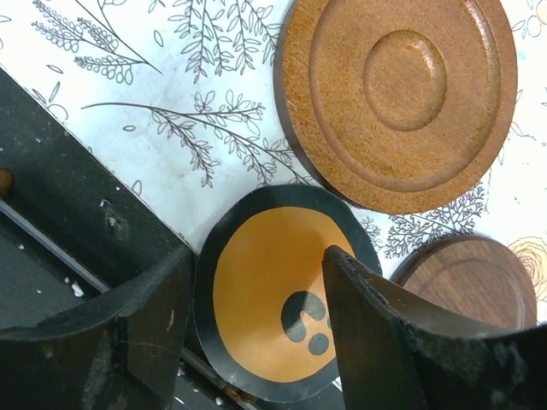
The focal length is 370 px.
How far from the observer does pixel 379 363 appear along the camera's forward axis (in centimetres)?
7.9

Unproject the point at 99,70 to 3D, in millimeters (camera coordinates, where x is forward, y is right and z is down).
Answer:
(126, -60, -47)

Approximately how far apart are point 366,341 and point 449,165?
0.105 metres

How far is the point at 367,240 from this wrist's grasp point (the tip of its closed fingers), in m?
0.047

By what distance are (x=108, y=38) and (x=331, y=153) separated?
0.293 ft

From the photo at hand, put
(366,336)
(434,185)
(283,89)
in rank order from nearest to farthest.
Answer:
1. (366,336)
2. (283,89)
3. (434,185)

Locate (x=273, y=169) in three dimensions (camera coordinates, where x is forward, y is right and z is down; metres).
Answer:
(0.148, 0.000, -0.014)

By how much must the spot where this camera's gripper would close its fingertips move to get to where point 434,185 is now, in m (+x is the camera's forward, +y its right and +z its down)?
(0.011, 0.075, -0.028)

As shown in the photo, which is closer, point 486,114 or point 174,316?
point 174,316

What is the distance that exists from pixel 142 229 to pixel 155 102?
0.048 meters

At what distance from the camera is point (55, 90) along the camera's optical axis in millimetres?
122

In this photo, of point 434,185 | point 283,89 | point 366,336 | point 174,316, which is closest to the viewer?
point 366,336

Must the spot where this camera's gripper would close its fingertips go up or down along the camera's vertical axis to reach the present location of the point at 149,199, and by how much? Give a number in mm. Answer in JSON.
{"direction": "up", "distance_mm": 22}

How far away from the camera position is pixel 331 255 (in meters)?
0.132

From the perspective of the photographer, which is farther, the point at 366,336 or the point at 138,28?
the point at 138,28

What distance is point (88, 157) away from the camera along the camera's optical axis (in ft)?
0.455

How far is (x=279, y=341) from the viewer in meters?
0.147

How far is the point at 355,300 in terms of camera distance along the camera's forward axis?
97mm

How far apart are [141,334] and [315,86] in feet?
0.345

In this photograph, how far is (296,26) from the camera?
0.134 metres

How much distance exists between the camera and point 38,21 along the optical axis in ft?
0.390

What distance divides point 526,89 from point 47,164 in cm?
21.7

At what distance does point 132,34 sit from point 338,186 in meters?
0.093

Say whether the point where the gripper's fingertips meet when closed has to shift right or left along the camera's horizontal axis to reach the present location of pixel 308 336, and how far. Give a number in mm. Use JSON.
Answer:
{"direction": "right", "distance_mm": 20}

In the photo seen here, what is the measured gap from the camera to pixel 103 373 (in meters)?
0.062

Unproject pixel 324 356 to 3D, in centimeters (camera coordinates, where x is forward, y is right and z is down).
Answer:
(15.4, 2.1, 6.3)
